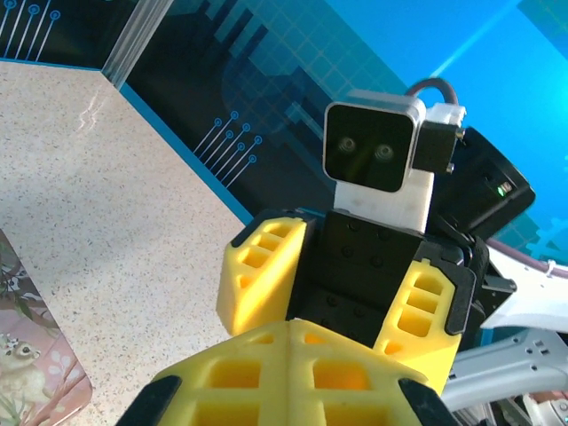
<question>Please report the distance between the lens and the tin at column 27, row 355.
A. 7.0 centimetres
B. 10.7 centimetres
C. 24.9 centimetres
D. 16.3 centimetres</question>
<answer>C</answer>
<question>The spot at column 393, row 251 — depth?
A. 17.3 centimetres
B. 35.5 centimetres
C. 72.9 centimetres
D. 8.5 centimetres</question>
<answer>A</answer>
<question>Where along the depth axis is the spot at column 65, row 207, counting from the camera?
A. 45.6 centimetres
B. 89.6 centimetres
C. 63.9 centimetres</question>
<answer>A</answer>
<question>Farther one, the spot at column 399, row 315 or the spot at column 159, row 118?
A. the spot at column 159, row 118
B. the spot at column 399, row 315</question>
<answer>A</answer>
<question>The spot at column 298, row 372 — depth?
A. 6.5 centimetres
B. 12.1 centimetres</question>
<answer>A</answer>
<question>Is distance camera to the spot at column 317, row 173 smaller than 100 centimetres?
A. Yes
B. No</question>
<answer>A</answer>
